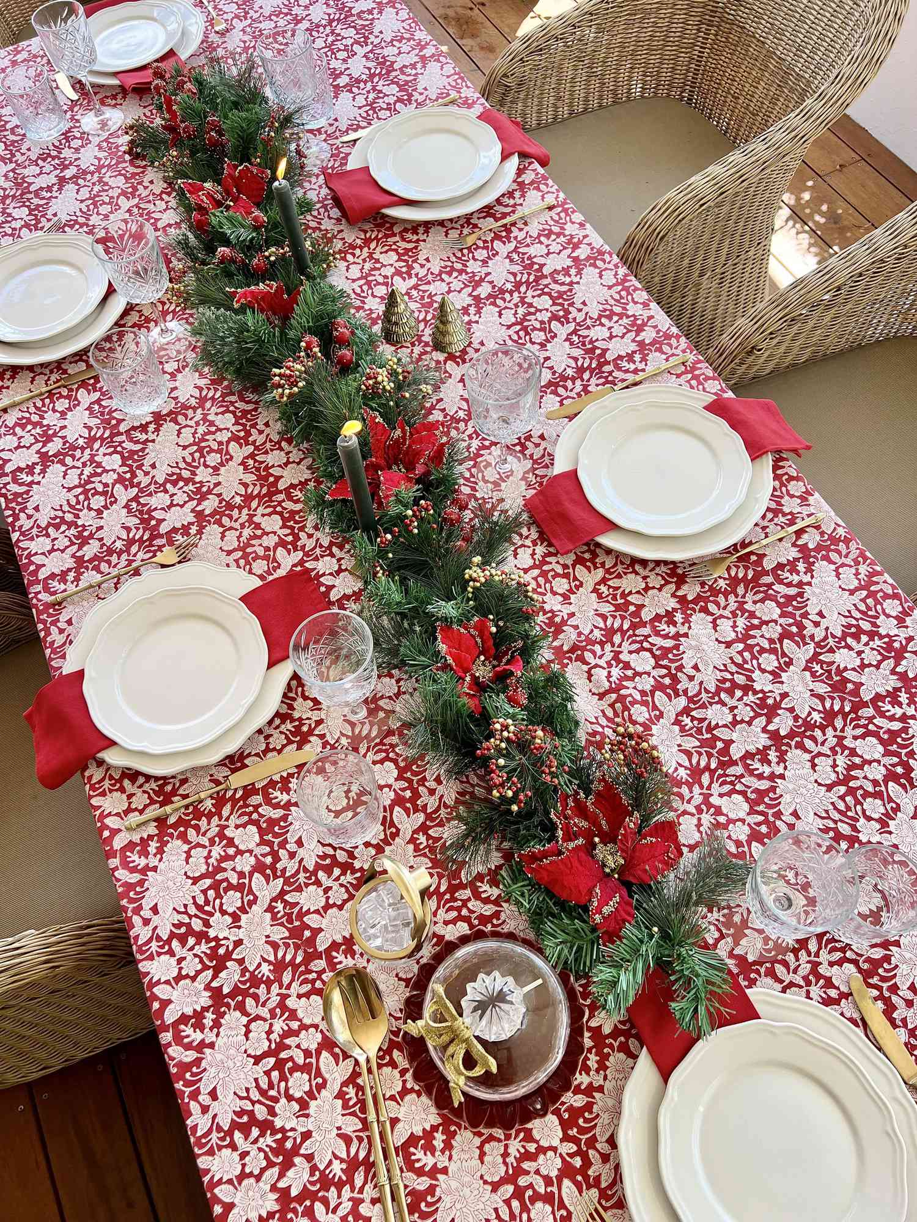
Prompt: Measure the width of the red cloth napkin located at x=69, y=705 from the image. In m, please.
Response: About 0.09 m, judging by the image.

Prompt: longest dimension the red cloth napkin located at x=69, y=705
In m, please.
Response: 0.38 m end to end.

Prompt: the depth at the pine garland, in m?
Response: Around 1.55 m.

Prompt: Teleop here, how wide is the white dinner plate located at x=230, y=735 so I can set the jaws, in m?
Response: About 0.27 m.

Prompt: How long is the gold butter knife located at x=228, y=783 at its longest point, in m?
Response: 0.23 m.

